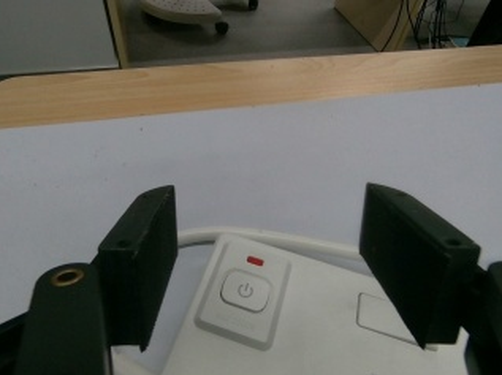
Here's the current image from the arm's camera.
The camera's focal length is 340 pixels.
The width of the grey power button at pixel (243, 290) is 1.8 cm.
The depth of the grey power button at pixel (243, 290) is 13.2 cm.
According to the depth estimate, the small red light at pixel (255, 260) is 14.1 cm from the camera.
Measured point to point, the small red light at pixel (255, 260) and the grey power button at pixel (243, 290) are 1.4 cm apart.
